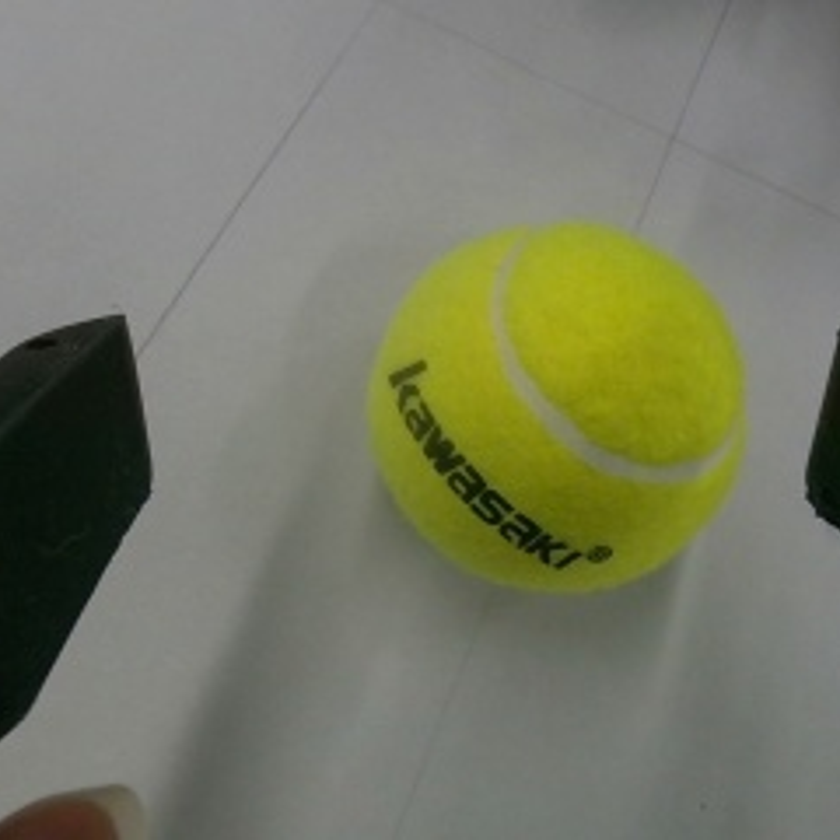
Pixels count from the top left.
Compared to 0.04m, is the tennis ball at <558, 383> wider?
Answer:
Yes.
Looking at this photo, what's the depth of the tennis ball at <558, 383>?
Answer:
11.2cm.
